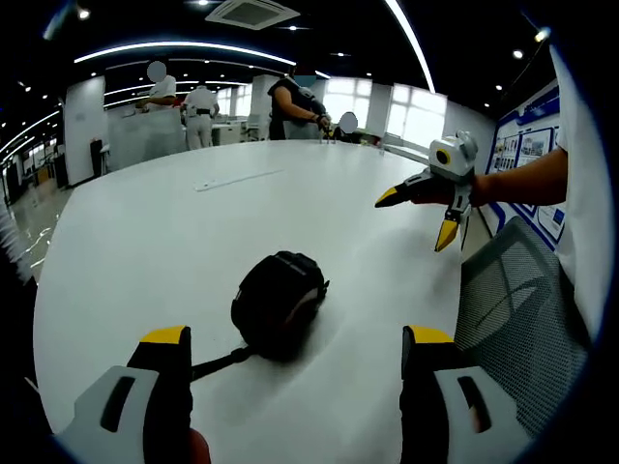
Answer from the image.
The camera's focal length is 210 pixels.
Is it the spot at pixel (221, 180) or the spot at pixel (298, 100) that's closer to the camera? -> spot at pixel (221, 180)
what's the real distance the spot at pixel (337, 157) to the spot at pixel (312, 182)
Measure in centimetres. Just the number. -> 51.5
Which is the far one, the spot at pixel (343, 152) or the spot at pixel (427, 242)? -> spot at pixel (343, 152)
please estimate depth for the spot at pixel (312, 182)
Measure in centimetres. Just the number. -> 59.5
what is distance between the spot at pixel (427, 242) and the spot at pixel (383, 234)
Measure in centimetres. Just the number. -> 10.6
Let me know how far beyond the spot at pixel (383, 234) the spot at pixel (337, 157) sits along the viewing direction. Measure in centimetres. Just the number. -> 63.2
